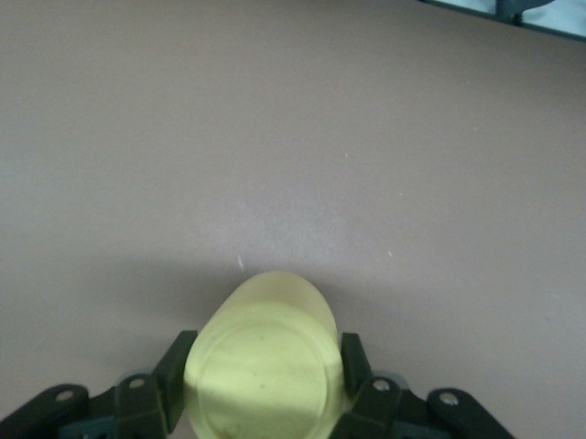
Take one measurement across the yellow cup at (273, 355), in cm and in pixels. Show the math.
Physical size: about 5.5 cm
Opposite edges: (189, 355), (339, 355)
Size in pixels = 339 - 189 = 150 px
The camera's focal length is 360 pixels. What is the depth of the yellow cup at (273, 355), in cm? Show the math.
Depth = focal length * physical size / size in pixels = 360 * 5.5 / 150 = 13.2 cm
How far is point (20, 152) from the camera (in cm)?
22.7
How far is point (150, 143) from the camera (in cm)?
23.1
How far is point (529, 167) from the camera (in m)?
0.236
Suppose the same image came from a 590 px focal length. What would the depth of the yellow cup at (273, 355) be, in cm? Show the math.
Depth = focal length * physical size / size in pixels = 590 * 5.5 / 150 = 21.6 cm
